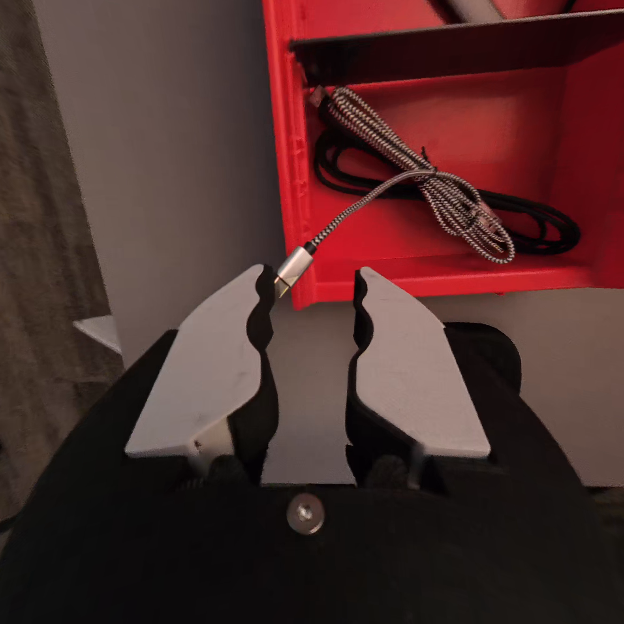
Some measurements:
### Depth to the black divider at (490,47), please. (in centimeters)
It's roughly 17 centimeters from the lens.

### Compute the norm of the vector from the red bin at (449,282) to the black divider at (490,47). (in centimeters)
approx 14 centimeters

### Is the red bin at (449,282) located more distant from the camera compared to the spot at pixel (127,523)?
Yes.

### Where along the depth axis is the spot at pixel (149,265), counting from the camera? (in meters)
Depth: 0.28 meters.

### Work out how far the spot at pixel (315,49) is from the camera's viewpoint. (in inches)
Estimated at 6 inches.

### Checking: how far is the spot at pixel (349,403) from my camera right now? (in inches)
The spot at pixel (349,403) sits about 3 inches away.

